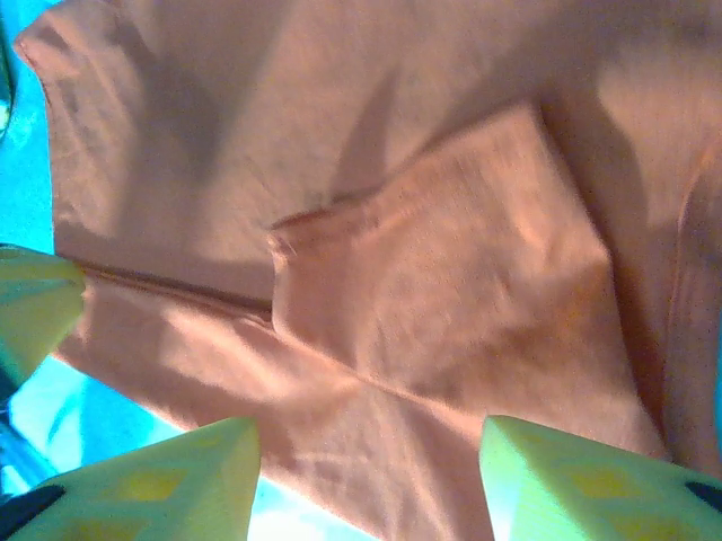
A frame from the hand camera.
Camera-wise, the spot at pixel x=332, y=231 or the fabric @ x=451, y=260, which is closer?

Going with the fabric @ x=451, y=260.

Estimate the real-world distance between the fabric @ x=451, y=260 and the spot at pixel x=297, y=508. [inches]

About 7 in, straight-line.

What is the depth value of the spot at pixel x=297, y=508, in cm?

About 26 cm.

